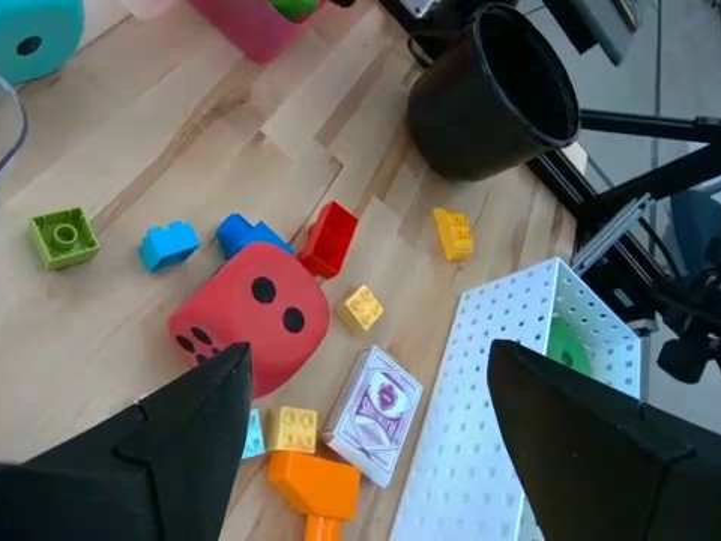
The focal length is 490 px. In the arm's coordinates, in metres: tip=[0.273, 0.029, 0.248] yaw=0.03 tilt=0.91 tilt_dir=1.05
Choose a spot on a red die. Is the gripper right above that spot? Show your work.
Red die: pixel (260, 305)
Where the gripper would land: (122, 434)
Error right in the picture ≈ 0.056 m
Error up in the picture ≈ 0.075 m
Picture right, in the arm's axes = (cos(yaw), sin(yaw)) = (cos(0.03), sin(0.03)) = (1.000, 0.030)
Picture up, in the arm's axes = (-sin(yaw), cos(yaw)) = (-0.030, 1.000)
Move = error right · picture right + error up · picture up = 0.056 · (1.000, 0.030) + 0.075 · (-0.030, 1.000) = (0.054, 0.077) m
Target = tip + move = (0.273, 0.029) + (0.054, 0.077) = (0.327, 0.106) m
Length of the move = √(0.054² + 0.077²) = 0.094 m
Lined up (within 0.02 m)? 0.094 ≥ 0.02, so no
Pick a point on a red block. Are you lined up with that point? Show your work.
Red block: pixel (320, 256)
Where the gripper would land: (122, 434)
Error right in the picture ≈ 0.138 m
Error up in the picture ≈ 0.152 m
Picture right, in the arm's axes = (cos(yaw), sin(yaw)) = (cos(0.03), sin(0.03)) = (1.000, 0.030)
Picture up, in the arm's axes = (-sin(yaw), cos(yaw)) = (-0.030, 1.000)
Move = error right · picture right + error up · picture up = 0.138 · (1.000, 0.030) + 0.152 · (-0.030, 1.000) = (0.133, 0.156) m
Target = tip + move = (0.273, 0.029) + (0.133, 0.156) = (0.406, 0.185) m
Length of the move = √(0.133² + 0.156²) = 0.205 m
Lined up (within 0.02 m)? 0.205 ≥ 0.02, so no
